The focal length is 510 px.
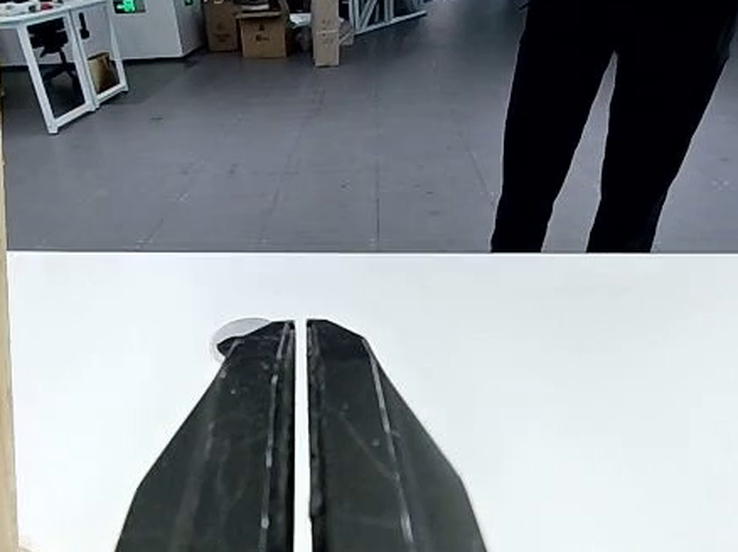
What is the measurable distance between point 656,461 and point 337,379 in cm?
29.7

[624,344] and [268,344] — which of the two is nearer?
[268,344]

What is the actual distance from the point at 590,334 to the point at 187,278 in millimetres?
336

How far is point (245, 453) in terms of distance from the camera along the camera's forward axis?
0.060 metres

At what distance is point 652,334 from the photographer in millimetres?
398

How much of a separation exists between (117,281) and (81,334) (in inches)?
2.93

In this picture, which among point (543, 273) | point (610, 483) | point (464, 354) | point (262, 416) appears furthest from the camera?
point (543, 273)

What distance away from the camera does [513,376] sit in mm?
359

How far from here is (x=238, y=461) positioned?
5.9 centimetres

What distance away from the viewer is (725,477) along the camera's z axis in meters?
0.296

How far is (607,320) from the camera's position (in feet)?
1.343

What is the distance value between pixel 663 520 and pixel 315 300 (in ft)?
0.882

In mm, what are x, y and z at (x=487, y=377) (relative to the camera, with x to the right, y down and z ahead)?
(80, 70, 357)

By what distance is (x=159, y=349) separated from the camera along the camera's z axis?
375 mm

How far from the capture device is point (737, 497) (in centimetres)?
28.6

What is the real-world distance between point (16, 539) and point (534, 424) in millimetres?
277

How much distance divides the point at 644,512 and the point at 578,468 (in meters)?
0.035

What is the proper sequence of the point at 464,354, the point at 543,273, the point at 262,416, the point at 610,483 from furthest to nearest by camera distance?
1. the point at 543,273
2. the point at 464,354
3. the point at 610,483
4. the point at 262,416

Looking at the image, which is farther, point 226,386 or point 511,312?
point 511,312

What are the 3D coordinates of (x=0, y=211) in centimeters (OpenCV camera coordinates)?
(-8.9, -1.6, 11.5)

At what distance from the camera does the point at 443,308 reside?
420mm

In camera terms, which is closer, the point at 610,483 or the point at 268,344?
the point at 268,344

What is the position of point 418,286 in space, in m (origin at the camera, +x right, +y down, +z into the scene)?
(0.042, 0.010, 0.447)
